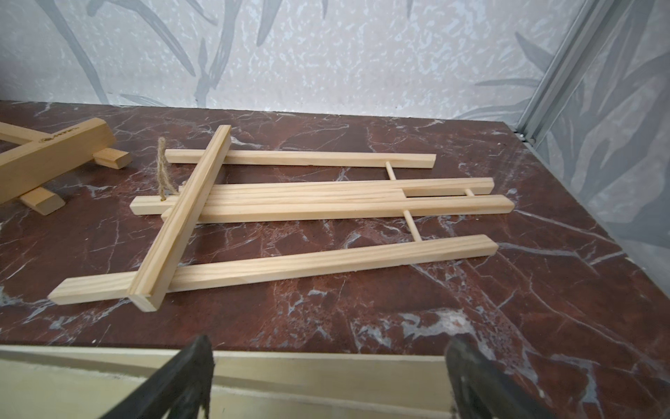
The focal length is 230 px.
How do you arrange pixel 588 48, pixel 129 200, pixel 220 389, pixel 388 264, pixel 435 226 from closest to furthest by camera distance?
pixel 220 389 < pixel 388 264 < pixel 435 226 < pixel 129 200 < pixel 588 48

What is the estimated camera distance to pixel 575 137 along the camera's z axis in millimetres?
352

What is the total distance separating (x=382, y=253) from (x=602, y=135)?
0.368 meters

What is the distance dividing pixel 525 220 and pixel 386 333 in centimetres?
19.4

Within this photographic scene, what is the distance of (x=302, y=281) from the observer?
7.66 inches

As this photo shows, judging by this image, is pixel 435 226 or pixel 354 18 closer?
pixel 435 226

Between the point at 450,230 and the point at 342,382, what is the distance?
0.164m

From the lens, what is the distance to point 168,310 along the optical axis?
17.8 centimetres

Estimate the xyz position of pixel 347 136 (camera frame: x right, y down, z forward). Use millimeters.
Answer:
(31, -106, 361)

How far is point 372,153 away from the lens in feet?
1.003

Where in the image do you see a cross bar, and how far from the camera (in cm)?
(181,217), 19.0 cm

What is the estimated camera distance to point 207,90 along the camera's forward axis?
44.5cm

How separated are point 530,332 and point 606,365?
0.042 metres

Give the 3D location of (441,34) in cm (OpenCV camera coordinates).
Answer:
(17.6, -25.3, 36.1)

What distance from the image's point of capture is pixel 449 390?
5.52 inches

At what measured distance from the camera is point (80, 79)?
45.3 cm

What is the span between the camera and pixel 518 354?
159 mm

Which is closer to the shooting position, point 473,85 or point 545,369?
point 545,369
